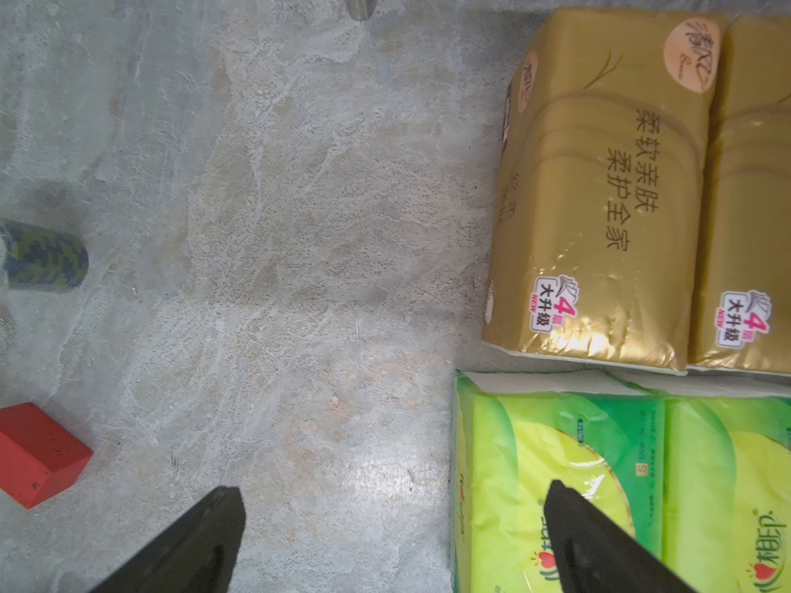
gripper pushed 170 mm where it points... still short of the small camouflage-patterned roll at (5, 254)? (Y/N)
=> N
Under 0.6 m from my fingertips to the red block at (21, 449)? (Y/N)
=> Y
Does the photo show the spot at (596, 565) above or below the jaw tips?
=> below
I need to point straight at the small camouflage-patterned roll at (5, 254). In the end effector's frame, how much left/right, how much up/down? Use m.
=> left: 0.217 m, up: 0.030 m
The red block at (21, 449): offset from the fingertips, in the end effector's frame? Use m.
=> left: 0.230 m, down: 0.076 m, forward: 0.082 m
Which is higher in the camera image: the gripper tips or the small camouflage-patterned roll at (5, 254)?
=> the small camouflage-patterned roll at (5, 254)
